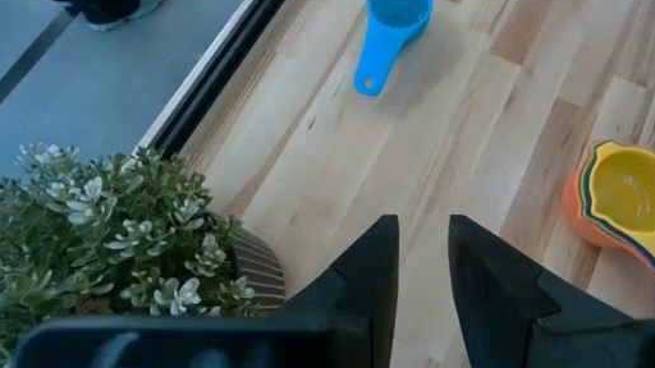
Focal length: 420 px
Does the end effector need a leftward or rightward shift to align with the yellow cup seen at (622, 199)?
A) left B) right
B) right
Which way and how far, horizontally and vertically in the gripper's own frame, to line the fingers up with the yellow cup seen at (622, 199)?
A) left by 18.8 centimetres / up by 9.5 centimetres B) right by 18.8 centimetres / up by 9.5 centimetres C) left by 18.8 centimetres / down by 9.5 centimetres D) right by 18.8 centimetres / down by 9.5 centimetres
D) right by 18.8 centimetres / down by 9.5 centimetres
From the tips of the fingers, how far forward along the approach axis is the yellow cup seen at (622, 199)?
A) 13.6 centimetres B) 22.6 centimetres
B) 22.6 centimetres
